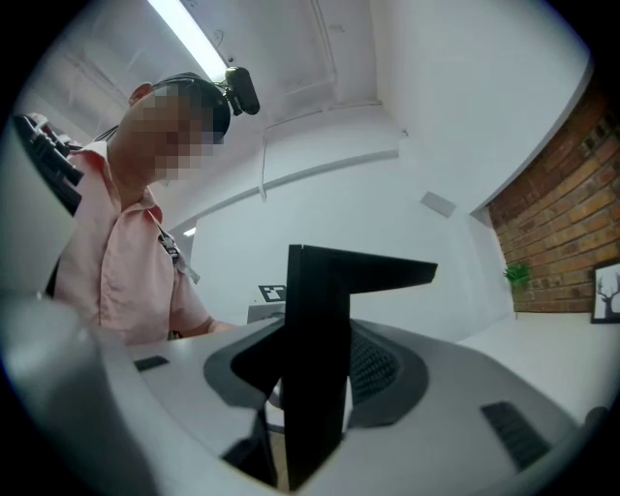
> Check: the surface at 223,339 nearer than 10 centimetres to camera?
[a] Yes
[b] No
a
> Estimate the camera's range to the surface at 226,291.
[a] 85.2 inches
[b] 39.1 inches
b
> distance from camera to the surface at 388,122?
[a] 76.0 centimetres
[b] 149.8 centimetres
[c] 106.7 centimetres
c
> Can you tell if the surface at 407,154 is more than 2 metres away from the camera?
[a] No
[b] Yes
a
